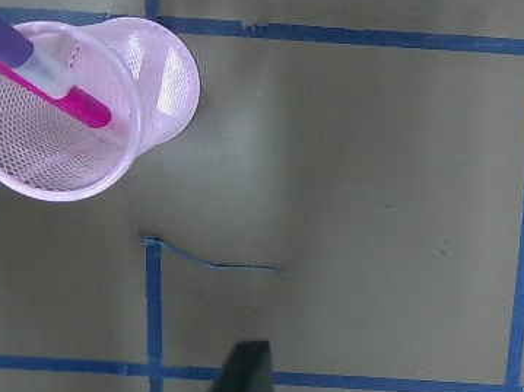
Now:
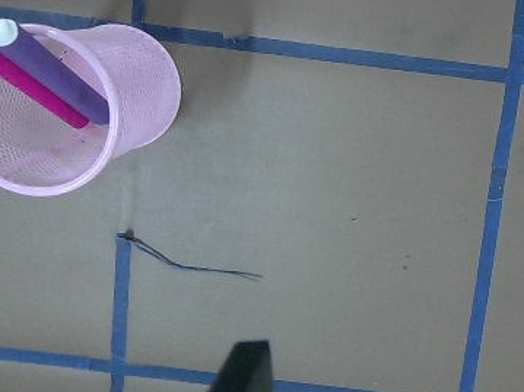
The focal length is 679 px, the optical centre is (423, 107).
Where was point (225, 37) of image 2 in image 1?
[244, 25]
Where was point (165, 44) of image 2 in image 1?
[182, 36]
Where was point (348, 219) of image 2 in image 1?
[382, 206]
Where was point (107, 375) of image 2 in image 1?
[145, 379]
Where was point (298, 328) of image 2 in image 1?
[337, 321]
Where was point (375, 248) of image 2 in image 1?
[412, 235]
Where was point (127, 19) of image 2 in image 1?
[141, 12]
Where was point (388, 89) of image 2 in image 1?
[417, 70]
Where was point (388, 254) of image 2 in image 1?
[426, 240]
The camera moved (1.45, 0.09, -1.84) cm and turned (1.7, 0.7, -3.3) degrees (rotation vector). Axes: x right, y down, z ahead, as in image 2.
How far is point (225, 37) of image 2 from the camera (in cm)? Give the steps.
Match in image 1: (244, 25)
Lens distortion: small
Without the rotation = (244, 25) rotated by (-1.7, -0.7, 3.3) degrees = (240, 35)
Disparity in x = 240 - 225 = 15 px
Pixels from centre = 240 - 423 = -183 px
Depth = (focal length * move right - pixels from centre * move ahead) / disparity = (679 * 1.45 - (-183) * (-1.84)) / 15 = (984.55 - 336.72) / 15 = 647.83 / 15 = 43.2 cm
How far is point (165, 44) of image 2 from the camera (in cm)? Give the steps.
Match in image 1: (182, 36)
Lens distortion: small
Without the rotation = (182, 36) rotated by (-1.7, -0.7, 3.3) degrees = (177, 42)
Disparity in x = 177 - 165 = 12 px
Pixels from centre = 177 - 423 = -246 px
Depth = (focal length * move right - pixels from centre * move ahead) / disparity = (679 * 1.45 - (-246) * (-1.84)) / 12 = (984.55 - 452.64) / 12 = 531.91 / 12 = 44.3 cm
